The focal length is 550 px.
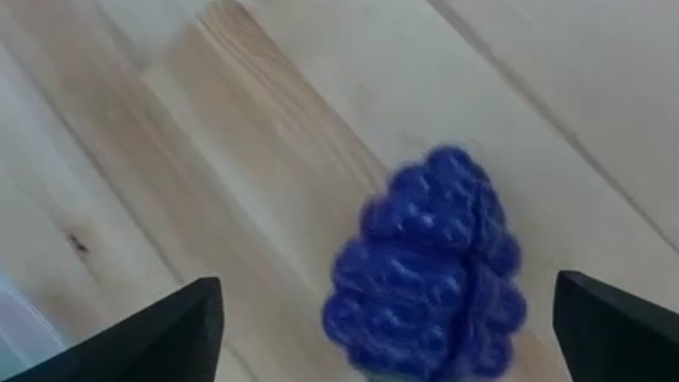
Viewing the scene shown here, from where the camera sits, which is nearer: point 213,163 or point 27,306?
point 27,306

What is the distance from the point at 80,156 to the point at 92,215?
0.076ft

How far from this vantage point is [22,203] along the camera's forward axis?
20.8 cm

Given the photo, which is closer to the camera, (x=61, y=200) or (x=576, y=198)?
(x=576, y=198)

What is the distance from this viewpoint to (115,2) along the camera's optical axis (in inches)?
8.05

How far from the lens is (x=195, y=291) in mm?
97

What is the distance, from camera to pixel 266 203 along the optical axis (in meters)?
0.181

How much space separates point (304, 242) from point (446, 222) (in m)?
0.061

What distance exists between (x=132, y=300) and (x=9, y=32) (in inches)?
4.75

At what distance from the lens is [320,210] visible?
6.91 inches

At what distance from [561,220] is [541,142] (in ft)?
0.076

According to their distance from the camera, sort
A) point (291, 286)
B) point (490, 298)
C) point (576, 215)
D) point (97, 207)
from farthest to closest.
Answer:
point (97, 207) → point (291, 286) → point (576, 215) → point (490, 298)

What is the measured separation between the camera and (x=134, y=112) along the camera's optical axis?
198mm

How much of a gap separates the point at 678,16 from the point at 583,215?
0.199 feet

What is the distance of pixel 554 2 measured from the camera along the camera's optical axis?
0.161m

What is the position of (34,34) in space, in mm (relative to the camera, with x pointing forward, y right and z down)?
(214, -120, -61)

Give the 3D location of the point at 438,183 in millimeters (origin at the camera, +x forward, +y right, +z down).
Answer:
(136, 24, -2)

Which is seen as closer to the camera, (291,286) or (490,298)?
(490,298)

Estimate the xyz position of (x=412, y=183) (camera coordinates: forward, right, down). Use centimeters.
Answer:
(13.8, 1.8, -0.2)

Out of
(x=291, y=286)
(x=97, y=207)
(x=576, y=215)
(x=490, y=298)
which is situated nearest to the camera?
(x=490, y=298)

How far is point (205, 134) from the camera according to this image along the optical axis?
0.620ft

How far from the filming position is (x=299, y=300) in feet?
0.574

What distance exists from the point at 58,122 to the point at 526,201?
17.1cm
